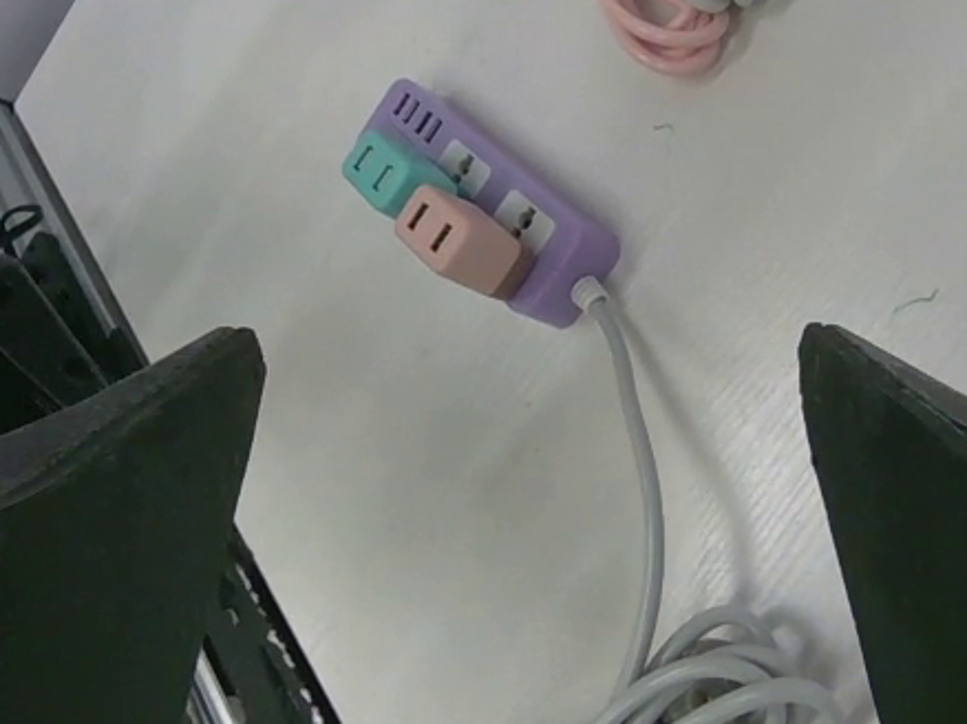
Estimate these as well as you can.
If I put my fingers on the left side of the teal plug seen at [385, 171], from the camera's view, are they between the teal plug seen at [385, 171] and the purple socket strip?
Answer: no
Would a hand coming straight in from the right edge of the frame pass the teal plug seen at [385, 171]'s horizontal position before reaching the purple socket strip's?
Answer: no
